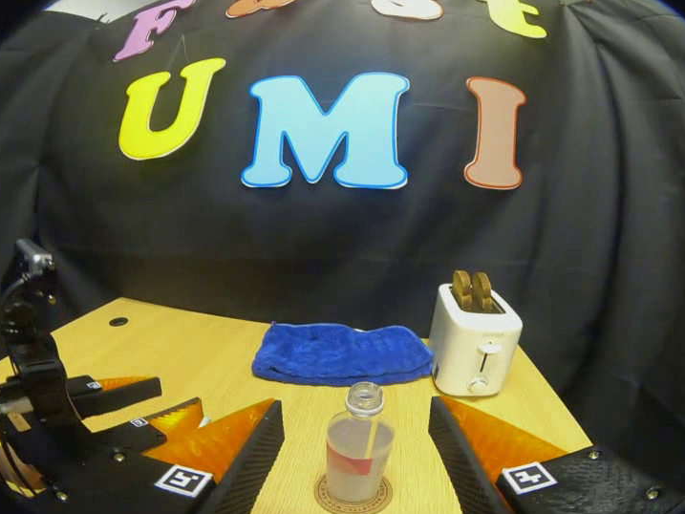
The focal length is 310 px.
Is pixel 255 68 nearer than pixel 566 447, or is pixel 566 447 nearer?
pixel 566 447

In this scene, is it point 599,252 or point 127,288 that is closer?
point 599,252

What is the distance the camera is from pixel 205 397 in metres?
0.397

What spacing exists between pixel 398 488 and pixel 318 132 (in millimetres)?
674

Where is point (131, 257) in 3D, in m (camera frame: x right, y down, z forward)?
(-0.564, -0.009, 0.673)

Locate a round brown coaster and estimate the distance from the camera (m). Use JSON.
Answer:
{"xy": [353, 500], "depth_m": 0.220}

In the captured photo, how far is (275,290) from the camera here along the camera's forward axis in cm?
64.1

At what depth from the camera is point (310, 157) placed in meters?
0.574

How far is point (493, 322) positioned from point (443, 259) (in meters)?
0.223

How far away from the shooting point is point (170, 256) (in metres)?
0.657

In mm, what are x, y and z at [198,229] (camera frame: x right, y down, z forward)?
(-326, -73, 634)

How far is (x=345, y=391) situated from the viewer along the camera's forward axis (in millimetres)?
448

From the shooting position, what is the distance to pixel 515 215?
0.557m

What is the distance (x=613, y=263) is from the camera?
46.1 centimetres

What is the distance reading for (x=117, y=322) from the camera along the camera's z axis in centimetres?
58.0

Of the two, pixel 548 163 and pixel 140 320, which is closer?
pixel 548 163

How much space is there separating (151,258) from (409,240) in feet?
2.039

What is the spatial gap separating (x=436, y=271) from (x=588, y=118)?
588 mm
